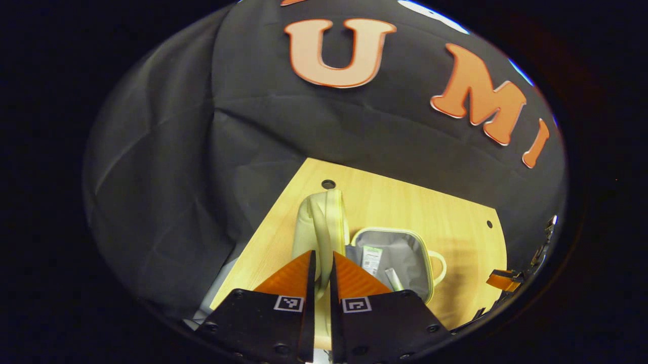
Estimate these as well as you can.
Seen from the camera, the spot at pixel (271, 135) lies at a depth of 26.0 in.
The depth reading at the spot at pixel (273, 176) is 31.3 in.
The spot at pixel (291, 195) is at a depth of 23.5 in.
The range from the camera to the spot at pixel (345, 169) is 29.3 in.
